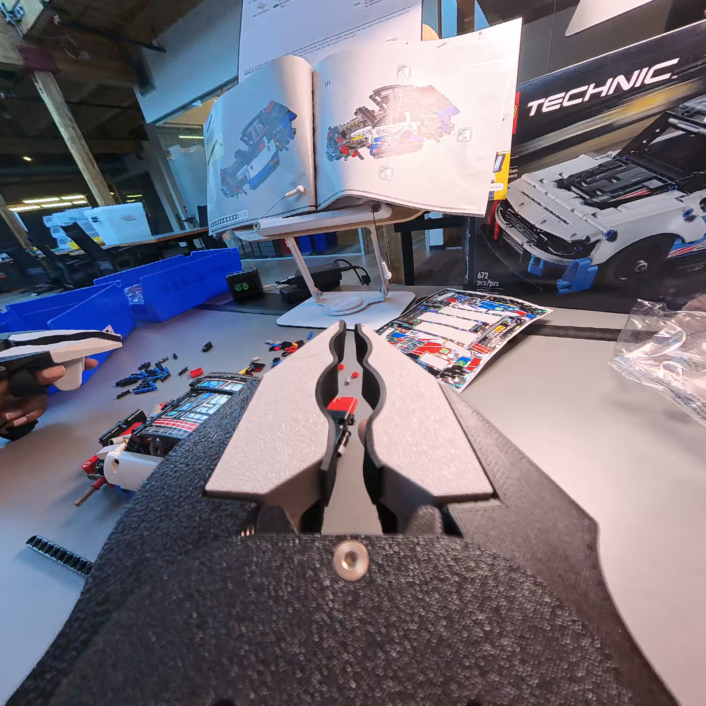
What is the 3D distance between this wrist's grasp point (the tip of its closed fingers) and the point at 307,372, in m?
0.059

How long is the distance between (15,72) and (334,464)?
7094mm

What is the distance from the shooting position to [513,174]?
1.216 feet

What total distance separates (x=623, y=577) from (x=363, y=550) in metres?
0.182

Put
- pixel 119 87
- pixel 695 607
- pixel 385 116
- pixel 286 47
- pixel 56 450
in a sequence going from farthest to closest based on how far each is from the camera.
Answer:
pixel 119 87, pixel 286 47, pixel 385 116, pixel 56 450, pixel 695 607

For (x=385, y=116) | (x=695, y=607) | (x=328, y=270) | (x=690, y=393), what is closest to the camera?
(x=695, y=607)

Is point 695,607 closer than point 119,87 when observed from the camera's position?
Yes

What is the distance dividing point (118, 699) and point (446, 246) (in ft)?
13.953

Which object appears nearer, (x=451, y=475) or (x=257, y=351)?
(x=451, y=475)

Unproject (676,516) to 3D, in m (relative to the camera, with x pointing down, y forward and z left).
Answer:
(0.092, 0.167, -0.182)

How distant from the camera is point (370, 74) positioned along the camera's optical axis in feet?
1.199

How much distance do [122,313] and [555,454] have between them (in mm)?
763

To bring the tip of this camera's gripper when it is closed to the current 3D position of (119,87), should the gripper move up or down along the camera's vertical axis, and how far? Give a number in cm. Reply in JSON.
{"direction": "up", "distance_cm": 444.7}

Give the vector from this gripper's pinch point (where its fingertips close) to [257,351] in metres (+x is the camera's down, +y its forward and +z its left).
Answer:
(0.012, 0.302, 0.146)

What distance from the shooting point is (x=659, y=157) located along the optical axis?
0.951ft

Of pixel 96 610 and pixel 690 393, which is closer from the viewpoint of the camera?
pixel 96 610

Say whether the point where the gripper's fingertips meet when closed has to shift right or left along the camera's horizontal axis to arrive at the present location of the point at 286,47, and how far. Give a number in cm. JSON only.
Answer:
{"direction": "left", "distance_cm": 9.7}

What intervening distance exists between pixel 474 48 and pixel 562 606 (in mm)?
506

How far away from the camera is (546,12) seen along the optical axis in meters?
0.366

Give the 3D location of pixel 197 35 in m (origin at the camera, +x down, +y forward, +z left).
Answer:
(-4.195, 3.918, 2.055)

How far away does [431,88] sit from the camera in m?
0.357

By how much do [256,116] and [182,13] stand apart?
228.20 inches

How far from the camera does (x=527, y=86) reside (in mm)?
330

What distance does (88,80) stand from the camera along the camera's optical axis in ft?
14.856

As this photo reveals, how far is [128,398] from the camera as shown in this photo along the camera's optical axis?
1.289 feet

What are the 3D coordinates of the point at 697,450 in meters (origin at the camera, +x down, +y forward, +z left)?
(0.066, 0.198, -0.230)

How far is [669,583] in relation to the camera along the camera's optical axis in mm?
143
